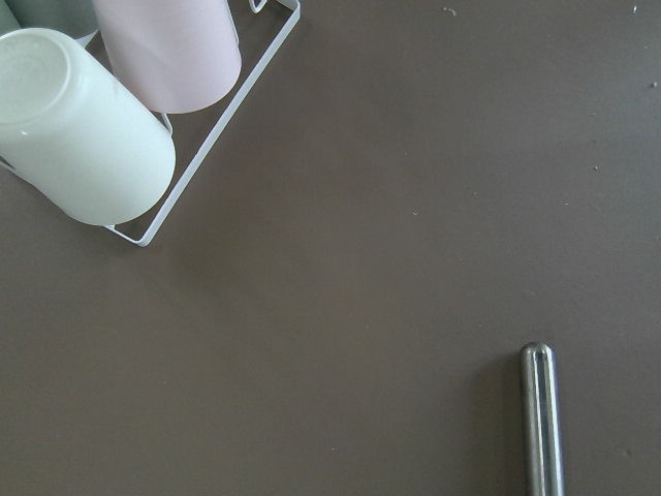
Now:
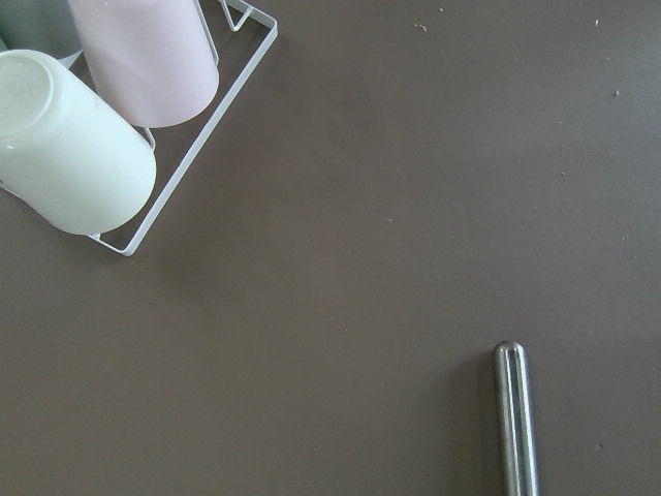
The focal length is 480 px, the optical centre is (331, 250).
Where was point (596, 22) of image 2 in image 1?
[634, 8]
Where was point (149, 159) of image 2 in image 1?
[167, 147]
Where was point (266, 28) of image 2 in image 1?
[289, 10]
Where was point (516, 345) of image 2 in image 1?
[544, 347]
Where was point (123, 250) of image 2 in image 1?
[138, 241]
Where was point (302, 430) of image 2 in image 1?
[320, 429]
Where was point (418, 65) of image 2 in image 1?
[447, 51]
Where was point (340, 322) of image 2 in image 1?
[361, 319]
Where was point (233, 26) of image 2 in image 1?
[255, 7]
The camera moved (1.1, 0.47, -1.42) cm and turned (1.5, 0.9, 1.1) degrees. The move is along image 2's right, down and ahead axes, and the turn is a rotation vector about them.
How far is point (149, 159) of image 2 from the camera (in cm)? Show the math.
Same point in image 1: (167, 147)
Lens distortion: small
With the camera's turn undone = (167, 147) rotated by (-1.5, -0.9, -1.1) degrees = (158, 163)
Shift in x = 158 − 149 = 9 px, too small to triangulate
Depth ≈ 28.8 cm
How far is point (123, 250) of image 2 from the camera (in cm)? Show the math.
Same point in image 1: (138, 241)
Lens distortion: small
With the camera's turn undone = (138, 241) rotated by (-1.5, -0.9, -1.1) degrees = (129, 257)
Shift in y = 257 − 250 = 7 px, too small to triangulate
Depth ≈ 36.8 cm
